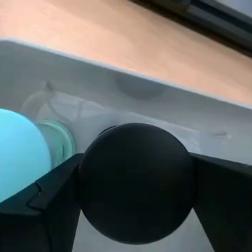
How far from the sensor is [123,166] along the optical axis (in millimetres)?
86

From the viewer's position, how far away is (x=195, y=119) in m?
0.182

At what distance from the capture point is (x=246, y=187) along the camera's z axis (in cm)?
6.5

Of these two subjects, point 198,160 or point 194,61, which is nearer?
point 198,160

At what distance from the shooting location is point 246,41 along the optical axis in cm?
18.9

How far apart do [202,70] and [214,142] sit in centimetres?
6.2

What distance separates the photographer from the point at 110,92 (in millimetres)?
166

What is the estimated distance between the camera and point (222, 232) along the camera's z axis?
0.075 meters

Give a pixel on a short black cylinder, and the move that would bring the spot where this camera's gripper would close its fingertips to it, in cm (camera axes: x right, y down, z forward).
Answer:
(136, 183), offset (-0.1, 0.4, -2.3)

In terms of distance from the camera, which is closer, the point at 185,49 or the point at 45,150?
the point at 45,150

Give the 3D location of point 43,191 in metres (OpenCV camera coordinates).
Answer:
(-0.025, 0.019, 0.066)

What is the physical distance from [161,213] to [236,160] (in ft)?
0.422

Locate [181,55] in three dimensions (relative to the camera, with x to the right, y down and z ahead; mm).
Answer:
(47, -61, 198)

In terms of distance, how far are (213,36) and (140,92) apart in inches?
4.00

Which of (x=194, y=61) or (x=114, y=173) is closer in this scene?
(x=114, y=173)

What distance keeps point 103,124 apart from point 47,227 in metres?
0.128

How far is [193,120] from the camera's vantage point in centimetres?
18.4

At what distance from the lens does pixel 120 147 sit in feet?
0.284
